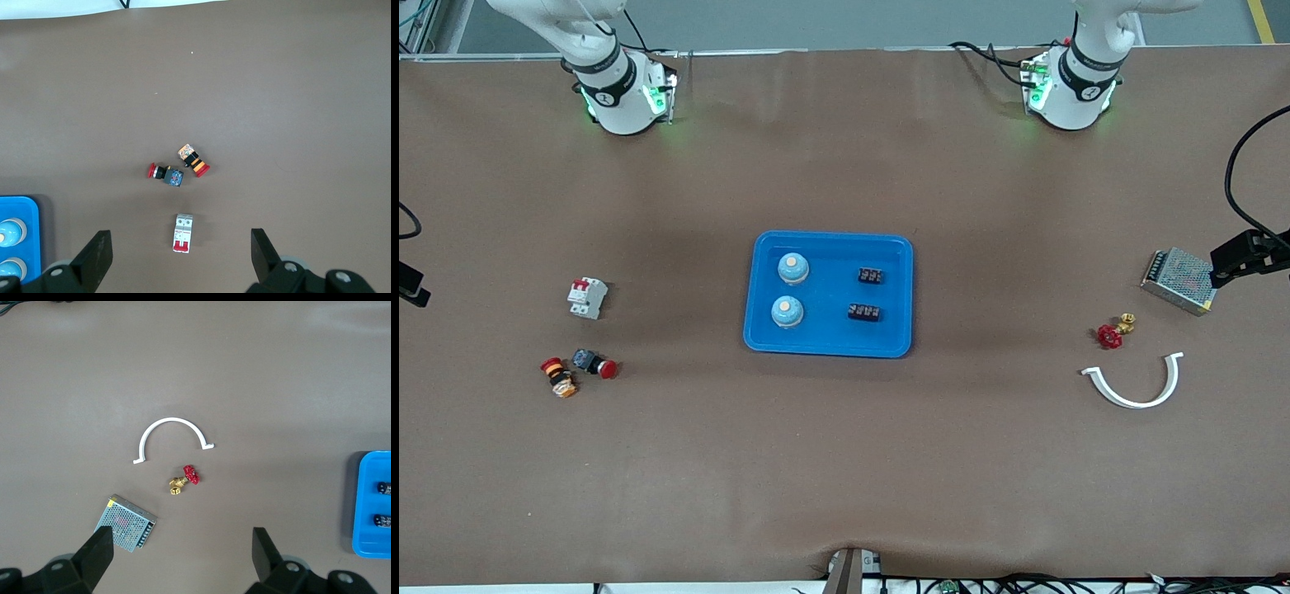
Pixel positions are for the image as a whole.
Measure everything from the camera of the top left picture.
Operator: Give me the depth of the spot at pixel (x=12, y=32). A rough figure will do. Don't use digits.
Robot: fifty-six centimetres
Operator: At what distance from the camera does the bells located at (x=9, y=231) appear? A rough figure will do. Don't use digits.
Robot: fifty-four centimetres
Operator: Camera distance of the spot at pixel (x=87, y=158)? A rough figure will do. Don't use digits.
Robot: fifty-seven centimetres
Operator: How far does the spot at pixel (x=60, y=93) lie from the point of view of this shot? A rough figure will do. Don't use digits.
Robot: fifty-six centimetres
